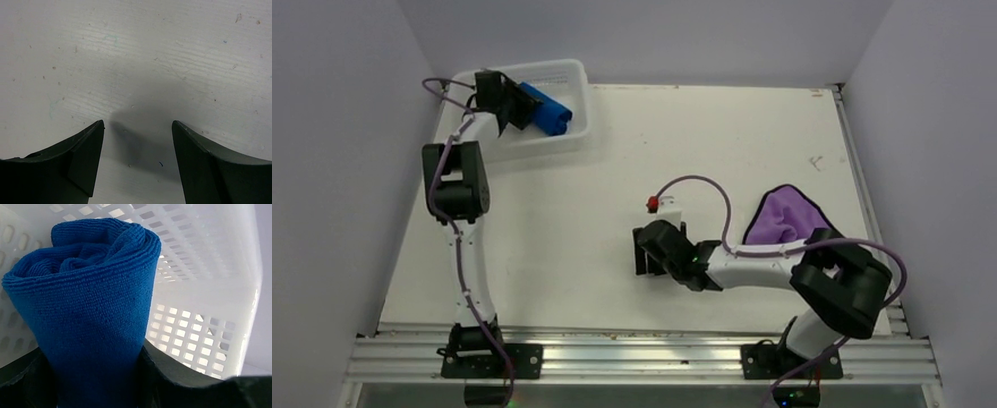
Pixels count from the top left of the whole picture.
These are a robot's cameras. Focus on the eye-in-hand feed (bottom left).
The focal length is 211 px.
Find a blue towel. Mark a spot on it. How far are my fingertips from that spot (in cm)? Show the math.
Where the fingertips would meet: at (98, 332), depth ≈ 14.8 cm
Blue towel: at (91, 307), depth ≈ 7.6 cm
Ahead = object depth − fingertip depth = 7.6 − 14.8 = -7.2 cm
Right of the fingertips ≈ 0.1 cm
Down from the fingertips ≈ -2.1 cm
Total distance = √(ahead² + right² + down²) = √((-7.2)² + 0.1² + (-2.1)²) = 7.5 cm
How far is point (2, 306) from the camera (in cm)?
12.3
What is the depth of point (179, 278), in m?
0.215
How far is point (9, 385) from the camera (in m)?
0.061
